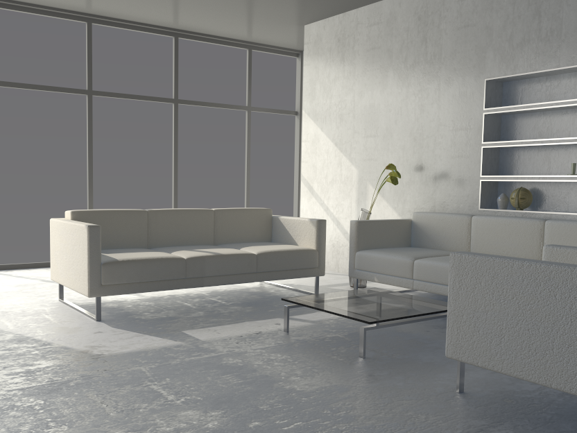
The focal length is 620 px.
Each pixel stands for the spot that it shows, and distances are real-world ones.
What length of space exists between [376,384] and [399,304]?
883 millimetres

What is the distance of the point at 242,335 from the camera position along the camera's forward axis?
3.45 meters

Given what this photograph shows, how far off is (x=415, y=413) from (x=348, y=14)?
4470mm

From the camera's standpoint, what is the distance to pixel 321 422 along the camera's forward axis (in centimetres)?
221

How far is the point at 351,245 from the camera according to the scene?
472 cm

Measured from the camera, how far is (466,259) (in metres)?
2.46

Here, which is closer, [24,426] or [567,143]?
[24,426]

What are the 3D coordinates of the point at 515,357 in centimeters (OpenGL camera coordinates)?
(84, -52, -229)

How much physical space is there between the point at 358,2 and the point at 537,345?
4173 millimetres

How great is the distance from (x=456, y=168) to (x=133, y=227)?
8.39ft

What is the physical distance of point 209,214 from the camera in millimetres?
4815

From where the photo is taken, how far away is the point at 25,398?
235 cm

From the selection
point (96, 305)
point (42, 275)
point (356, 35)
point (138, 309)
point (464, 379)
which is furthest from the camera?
point (356, 35)

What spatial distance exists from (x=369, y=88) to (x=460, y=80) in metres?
1.00

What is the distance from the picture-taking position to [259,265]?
4391mm

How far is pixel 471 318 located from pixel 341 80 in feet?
13.0

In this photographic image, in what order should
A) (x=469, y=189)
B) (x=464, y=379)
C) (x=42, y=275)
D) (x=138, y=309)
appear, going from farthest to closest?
(x=42, y=275), (x=469, y=189), (x=138, y=309), (x=464, y=379)

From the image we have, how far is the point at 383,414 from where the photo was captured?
2.31m

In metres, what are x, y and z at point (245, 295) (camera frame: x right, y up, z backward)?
(-0.33, -0.61, -4.69)

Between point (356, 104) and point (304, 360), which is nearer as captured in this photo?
point (304, 360)

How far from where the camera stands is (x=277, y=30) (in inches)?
263

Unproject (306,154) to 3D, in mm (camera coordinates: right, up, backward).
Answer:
(183, 647, -6461)

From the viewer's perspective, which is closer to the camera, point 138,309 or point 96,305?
point 96,305
